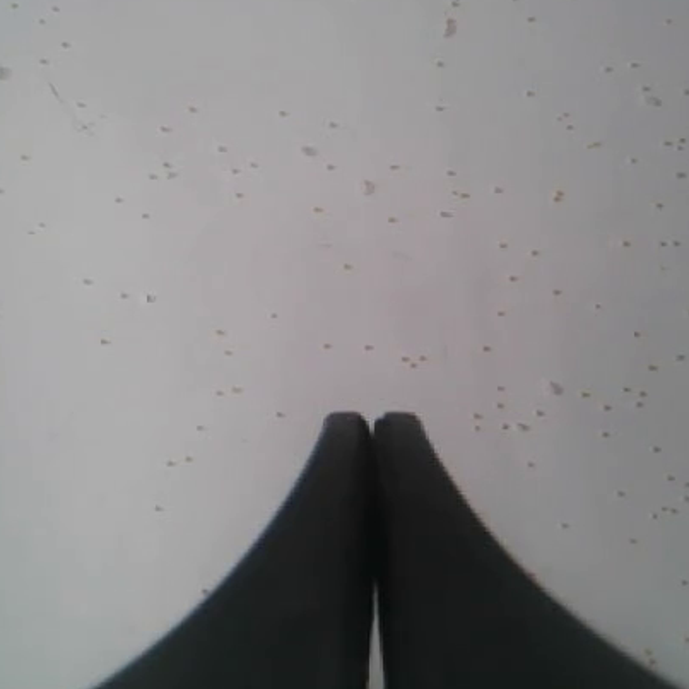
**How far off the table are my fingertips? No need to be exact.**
I'd estimate 164 mm.

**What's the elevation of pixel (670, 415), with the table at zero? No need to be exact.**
It's 0 mm up.

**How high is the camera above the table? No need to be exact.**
The camera is at 283 mm.

